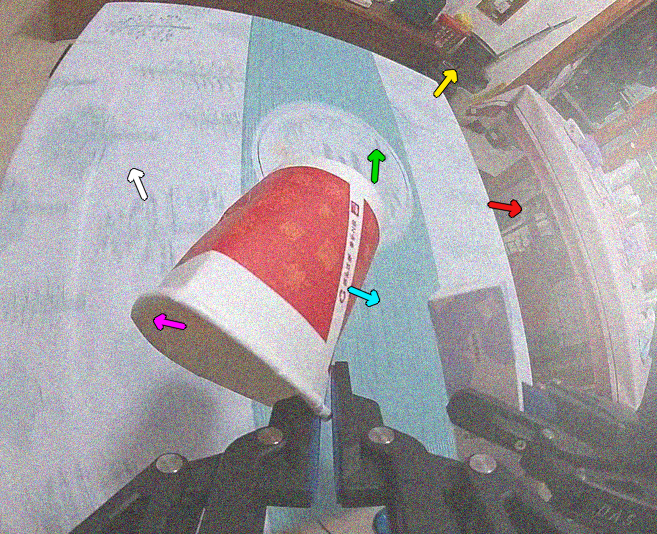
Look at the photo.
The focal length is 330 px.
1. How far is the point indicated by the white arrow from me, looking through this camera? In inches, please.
9.6 inches
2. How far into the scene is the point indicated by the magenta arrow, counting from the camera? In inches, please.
3.6 inches
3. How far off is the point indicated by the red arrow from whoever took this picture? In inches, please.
54.0 inches
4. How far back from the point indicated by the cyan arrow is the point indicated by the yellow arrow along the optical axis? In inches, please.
49.5 inches
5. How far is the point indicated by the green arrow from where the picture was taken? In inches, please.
15.5 inches
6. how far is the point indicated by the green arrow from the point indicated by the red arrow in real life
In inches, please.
51.3 inches
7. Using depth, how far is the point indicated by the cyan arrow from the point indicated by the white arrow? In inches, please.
10.1 inches
